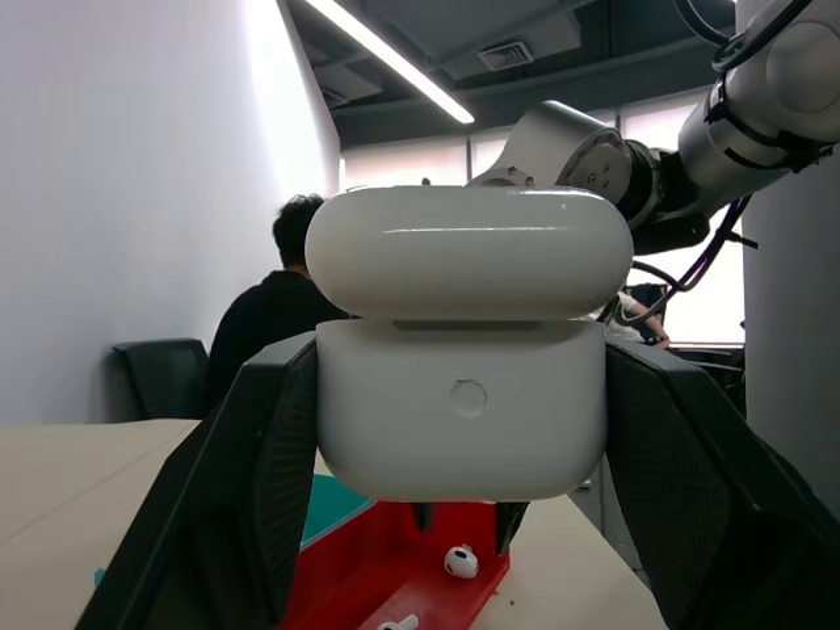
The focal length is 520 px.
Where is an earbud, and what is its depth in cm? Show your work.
Position in the image: (462, 563)
Endpoints: (445, 561), (478, 561)
Apparent size = 478 − 445 = 33 px
Physical size ≈ 1.9 cm
Distance = focal length × physical size / apparent size = 520 × 1.9 / 33 = 29.9 cm
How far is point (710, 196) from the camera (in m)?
0.323
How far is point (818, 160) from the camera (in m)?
0.283
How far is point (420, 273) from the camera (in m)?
0.078
